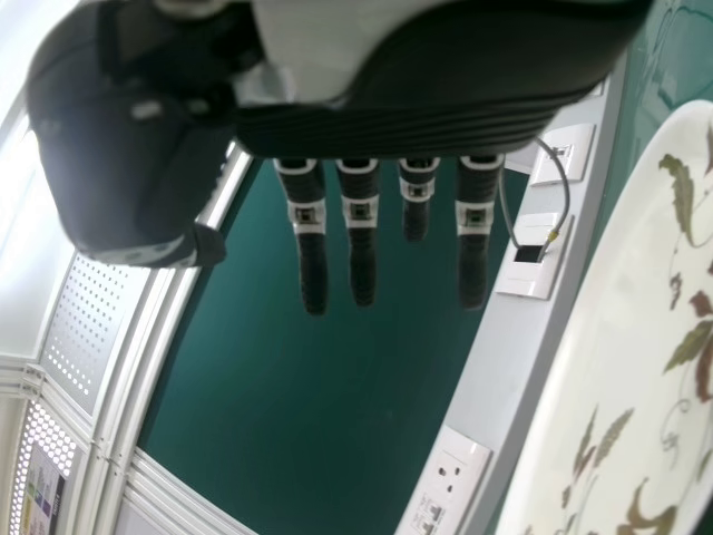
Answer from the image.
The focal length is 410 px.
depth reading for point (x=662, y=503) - 0.097 m
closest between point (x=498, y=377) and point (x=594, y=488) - point (x=594, y=488)
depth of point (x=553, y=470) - 0.236 m
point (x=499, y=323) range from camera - 0.510 m
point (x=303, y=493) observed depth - 0.578 m
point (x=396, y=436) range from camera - 0.565 m
